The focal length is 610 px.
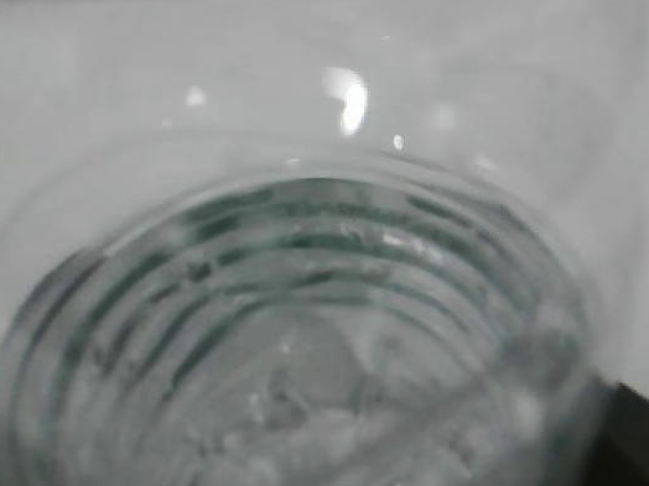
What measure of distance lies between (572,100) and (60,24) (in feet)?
0.931

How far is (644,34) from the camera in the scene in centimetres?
28.4

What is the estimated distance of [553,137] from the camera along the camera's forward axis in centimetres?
22.8

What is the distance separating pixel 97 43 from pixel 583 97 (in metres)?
0.248

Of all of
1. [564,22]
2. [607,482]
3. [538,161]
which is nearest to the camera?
[607,482]

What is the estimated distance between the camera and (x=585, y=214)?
0.648 ft

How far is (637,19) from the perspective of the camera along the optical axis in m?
0.296

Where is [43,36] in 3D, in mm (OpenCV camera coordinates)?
(-158, -117, 337)

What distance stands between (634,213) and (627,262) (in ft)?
0.077

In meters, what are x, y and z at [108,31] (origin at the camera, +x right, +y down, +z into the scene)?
(-0.122, -0.119, 0.337)

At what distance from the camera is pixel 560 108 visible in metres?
0.242

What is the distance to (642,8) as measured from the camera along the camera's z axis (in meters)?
0.305

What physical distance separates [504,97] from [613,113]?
0.042 metres

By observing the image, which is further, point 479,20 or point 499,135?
point 479,20

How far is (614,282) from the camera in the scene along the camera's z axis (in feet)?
0.583

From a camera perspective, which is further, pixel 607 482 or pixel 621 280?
pixel 621 280

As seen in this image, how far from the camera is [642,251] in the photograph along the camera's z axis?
0.185m

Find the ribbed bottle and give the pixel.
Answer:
(297,336)
